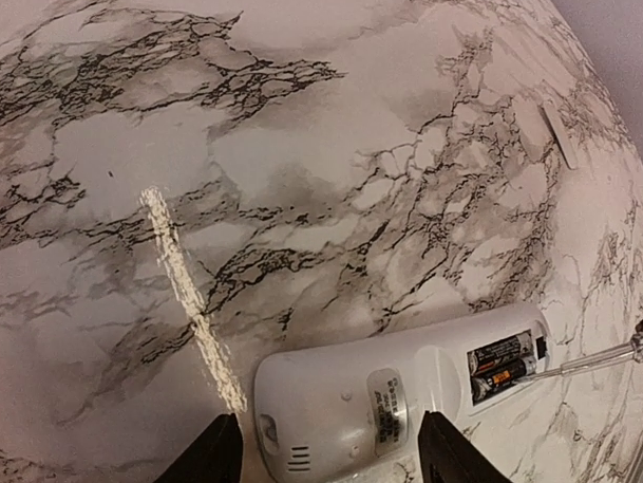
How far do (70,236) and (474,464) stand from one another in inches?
4.96

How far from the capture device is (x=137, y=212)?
0.104 meters

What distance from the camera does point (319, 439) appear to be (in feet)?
0.295

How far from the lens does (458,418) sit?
110 mm

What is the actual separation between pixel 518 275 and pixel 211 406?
6.41 inches

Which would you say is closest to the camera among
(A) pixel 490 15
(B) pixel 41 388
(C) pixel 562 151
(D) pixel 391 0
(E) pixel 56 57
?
(B) pixel 41 388

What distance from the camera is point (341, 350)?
4.23 inches

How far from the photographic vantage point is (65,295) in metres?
0.089

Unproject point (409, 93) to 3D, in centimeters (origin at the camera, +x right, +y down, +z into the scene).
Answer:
(4.6, -7.7, 17.2)

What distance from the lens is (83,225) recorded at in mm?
96

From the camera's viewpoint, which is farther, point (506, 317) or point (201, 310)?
point (506, 317)

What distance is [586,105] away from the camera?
31.8 cm

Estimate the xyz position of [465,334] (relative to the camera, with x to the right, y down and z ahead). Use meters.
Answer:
(0.054, 0.035, 0.123)

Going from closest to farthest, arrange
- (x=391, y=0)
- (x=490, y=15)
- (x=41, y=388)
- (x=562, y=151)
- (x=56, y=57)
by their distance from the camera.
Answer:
(x=41, y=388), (x=56, y=57), (x=391, y=0), (x=562, y=151), (x=490, y=15)

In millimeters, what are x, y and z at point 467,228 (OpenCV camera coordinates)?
(70, -6, 163)

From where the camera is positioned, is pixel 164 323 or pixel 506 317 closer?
pixel 164 323

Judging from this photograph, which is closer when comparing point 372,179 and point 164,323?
point 164,323

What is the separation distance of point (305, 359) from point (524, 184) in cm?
17.7

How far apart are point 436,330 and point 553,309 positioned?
0.117 meters

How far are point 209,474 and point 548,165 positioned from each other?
0.885 feet

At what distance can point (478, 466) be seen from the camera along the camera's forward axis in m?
0.060

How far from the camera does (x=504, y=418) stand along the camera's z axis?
145 mm

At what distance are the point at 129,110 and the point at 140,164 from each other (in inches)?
0.91
